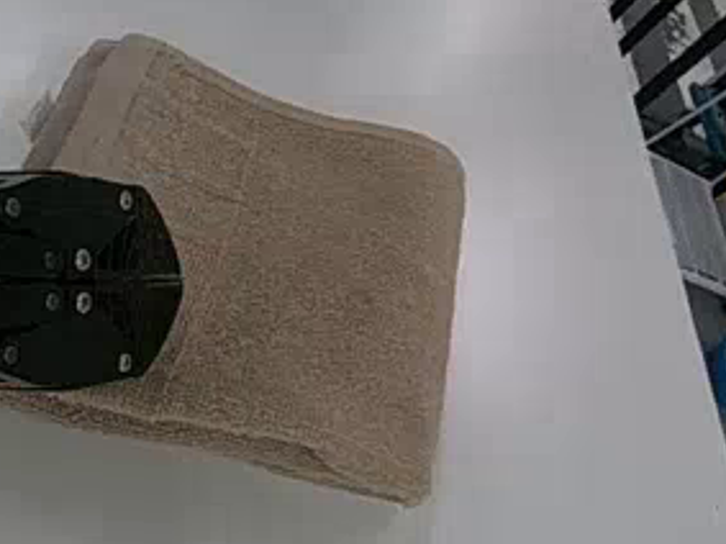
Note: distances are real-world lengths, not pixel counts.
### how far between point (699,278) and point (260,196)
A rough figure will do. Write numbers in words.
two thousand millimetres

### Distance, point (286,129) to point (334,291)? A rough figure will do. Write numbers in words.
eighty-seven millimetres

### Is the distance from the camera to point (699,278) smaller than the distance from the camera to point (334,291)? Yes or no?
no

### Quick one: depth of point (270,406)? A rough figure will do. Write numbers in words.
two hundred nine millimetres

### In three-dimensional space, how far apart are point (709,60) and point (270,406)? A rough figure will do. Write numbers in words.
three thousand four hundred twelve millimetres

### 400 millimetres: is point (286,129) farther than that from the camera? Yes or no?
no

